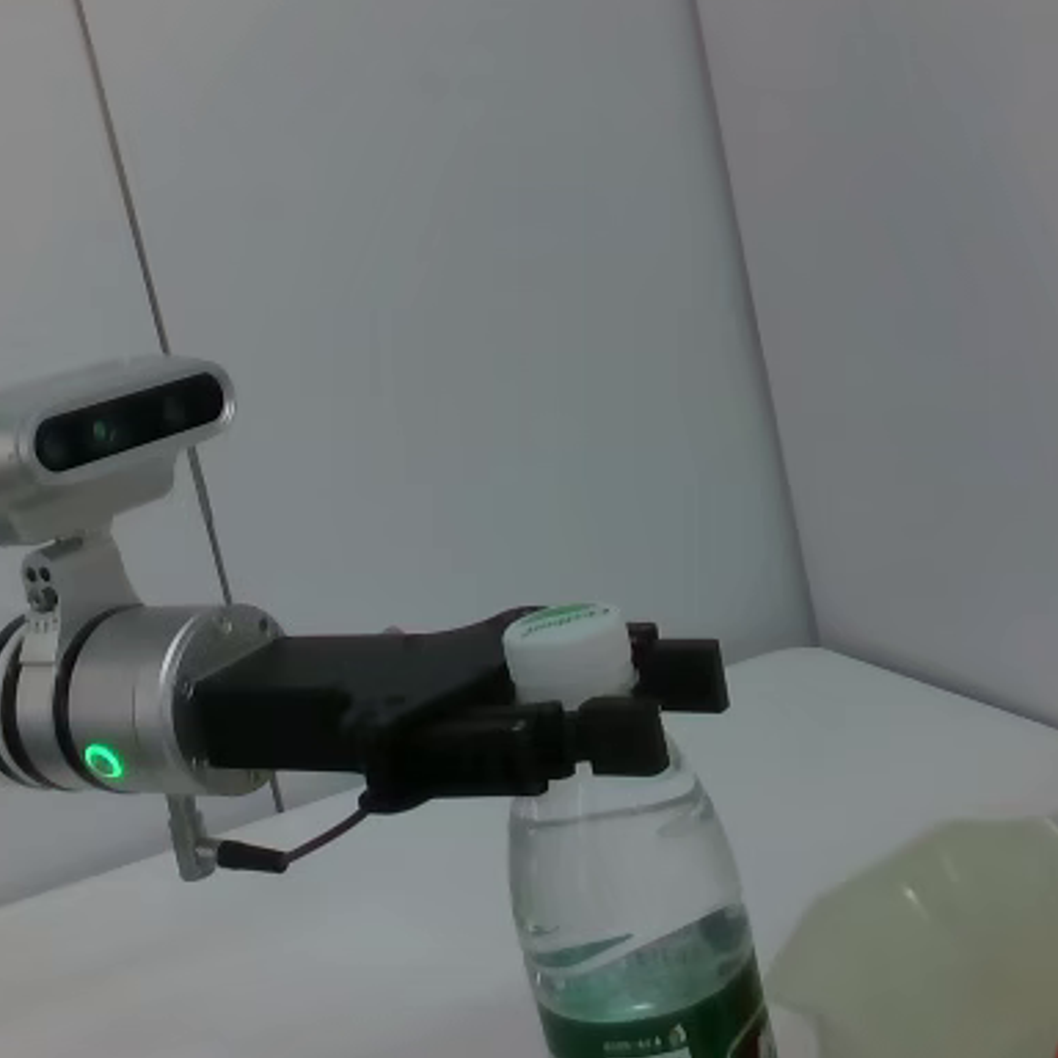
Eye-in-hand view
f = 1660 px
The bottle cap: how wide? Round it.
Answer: 3 centimeters.
